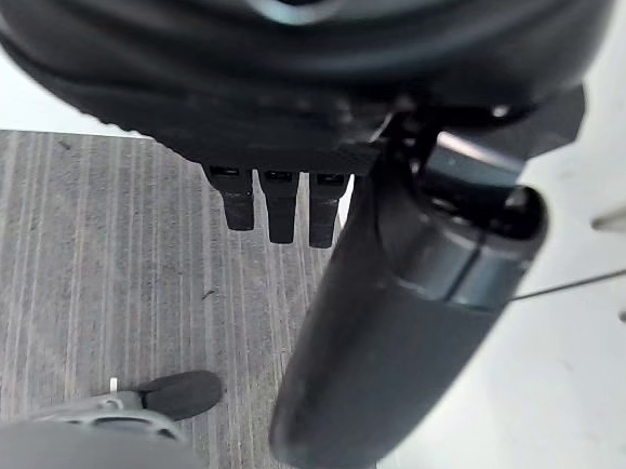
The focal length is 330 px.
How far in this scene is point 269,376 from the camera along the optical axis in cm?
61.0

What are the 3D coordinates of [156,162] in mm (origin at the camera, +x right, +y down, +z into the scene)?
(-314, -143, 680)

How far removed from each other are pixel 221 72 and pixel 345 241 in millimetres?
37

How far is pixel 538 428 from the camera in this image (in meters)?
0.27

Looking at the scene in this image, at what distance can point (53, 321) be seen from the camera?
1.802 feet

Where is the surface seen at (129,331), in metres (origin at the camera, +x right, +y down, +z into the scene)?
(-0.314, 0.166, 0.572)

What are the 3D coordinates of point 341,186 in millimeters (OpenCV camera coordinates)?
(10, -16, 112)

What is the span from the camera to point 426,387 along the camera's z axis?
0.224 feet

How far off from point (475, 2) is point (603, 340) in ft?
0.91

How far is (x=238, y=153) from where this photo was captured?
0.08 meters

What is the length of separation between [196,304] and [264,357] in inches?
6.34

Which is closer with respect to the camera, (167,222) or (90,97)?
(90,97)

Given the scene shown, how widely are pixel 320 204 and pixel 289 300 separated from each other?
556 mm

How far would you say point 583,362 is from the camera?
0.765 ft

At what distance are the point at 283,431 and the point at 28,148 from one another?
769 millimetres

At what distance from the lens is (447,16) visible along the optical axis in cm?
4.3

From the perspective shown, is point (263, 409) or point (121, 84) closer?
point (121, 84)

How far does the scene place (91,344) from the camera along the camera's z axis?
1.813 ft

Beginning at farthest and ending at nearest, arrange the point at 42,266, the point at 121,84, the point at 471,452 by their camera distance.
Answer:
the point at 42,266 → the point at 471,452 → the point at 121,84

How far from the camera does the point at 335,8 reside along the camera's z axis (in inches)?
1.73

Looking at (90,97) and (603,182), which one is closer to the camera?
(90,97)

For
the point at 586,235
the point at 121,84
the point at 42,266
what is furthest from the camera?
the point at 42,266

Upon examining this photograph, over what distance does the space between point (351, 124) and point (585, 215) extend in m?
0.25
